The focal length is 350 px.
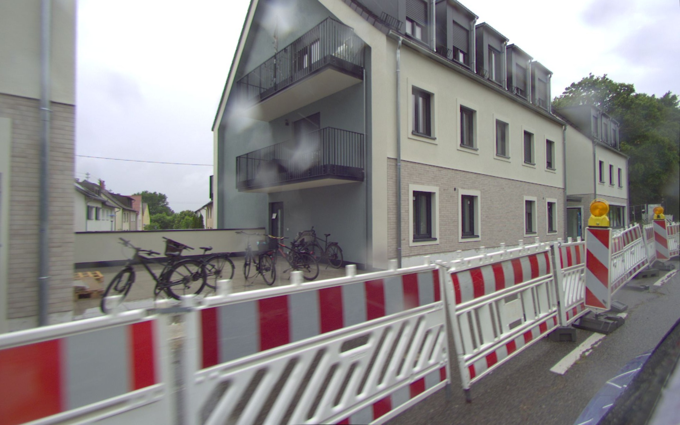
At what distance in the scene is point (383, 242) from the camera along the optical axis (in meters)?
9.09

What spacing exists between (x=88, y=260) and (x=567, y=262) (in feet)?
40.2

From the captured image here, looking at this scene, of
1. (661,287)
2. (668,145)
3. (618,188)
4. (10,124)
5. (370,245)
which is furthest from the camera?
(668,145)

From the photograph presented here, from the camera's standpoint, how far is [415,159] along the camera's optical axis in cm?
974

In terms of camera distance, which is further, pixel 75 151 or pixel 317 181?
pixel 317 181

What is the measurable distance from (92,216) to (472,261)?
36581 mm

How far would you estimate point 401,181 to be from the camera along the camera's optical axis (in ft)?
30.6

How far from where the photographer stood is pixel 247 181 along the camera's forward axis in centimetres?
1301

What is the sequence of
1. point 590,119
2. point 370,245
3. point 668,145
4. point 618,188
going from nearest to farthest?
point 370,245 → point 590,119 → point 618,188 → point 668,145

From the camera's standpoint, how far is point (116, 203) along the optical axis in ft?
177

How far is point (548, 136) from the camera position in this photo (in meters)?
16.1

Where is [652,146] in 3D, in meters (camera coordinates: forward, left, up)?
(31.37, -28.33, 5.29)

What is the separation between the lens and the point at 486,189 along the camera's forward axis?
1225cm

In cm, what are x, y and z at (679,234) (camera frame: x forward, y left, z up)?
(1094, -1071, -79)

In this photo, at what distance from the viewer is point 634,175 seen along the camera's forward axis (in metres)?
31.8

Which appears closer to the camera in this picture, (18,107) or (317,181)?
(18,107)

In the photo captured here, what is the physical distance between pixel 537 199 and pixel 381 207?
380 inches

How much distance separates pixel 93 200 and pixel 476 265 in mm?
36778

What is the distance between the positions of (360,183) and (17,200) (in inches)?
300

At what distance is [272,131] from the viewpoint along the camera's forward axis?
1437 cm

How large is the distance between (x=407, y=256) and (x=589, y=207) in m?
18.0

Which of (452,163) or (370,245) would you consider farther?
(452,163)

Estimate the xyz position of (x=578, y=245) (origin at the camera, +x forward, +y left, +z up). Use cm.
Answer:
(480, -332, -49)
